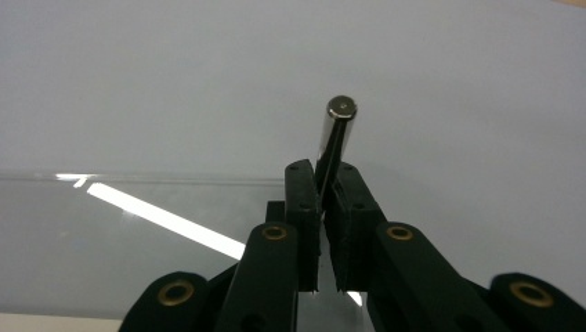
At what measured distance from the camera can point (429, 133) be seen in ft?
0.45

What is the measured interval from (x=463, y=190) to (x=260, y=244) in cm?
9.7

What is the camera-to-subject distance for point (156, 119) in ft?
0.46

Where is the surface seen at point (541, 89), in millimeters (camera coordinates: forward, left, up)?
(151, -126, 39)

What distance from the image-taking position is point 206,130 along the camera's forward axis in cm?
13.7

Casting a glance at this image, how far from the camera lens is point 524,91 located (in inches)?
5.90

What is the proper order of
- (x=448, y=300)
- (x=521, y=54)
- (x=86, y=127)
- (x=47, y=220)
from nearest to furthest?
1. (x=448, y=300)
2. (x=47, y=220)
3. (x=86, y=127)
4. (x=521, y=54)

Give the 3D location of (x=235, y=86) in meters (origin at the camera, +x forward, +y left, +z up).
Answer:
(0.150, 0.028, 0.040)

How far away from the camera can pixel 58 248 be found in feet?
0.37

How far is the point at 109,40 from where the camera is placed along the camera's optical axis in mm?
165

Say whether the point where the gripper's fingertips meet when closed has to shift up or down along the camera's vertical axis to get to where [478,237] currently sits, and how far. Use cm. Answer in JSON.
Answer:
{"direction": "down", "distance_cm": 2.1}

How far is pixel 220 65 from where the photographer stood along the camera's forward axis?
0.16 m

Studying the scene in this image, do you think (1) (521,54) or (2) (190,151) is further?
(1) (521,54)

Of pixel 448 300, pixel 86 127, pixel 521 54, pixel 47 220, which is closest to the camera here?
pixel 448 300

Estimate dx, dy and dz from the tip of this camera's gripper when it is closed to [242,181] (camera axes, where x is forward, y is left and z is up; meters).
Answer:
(0.013, 0.030, 0.000)

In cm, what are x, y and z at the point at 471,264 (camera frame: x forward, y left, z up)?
(11.0, -6.6, -3.7)

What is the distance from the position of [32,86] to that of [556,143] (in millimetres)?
252

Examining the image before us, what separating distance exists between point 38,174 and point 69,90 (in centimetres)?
4.7

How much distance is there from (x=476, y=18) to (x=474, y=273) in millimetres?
148

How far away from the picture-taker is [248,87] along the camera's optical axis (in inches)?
5.88

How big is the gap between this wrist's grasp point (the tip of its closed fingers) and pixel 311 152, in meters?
0.02

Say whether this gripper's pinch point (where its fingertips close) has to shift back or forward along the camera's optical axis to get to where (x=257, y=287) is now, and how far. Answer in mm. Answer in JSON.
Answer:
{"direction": "back", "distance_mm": 57}

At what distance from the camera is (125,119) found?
0.459 feet

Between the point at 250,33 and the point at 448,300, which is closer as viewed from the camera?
the point at 448,300

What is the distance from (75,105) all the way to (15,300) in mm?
86

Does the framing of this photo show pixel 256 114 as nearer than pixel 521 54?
Yes

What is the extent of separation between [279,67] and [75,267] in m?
0.12
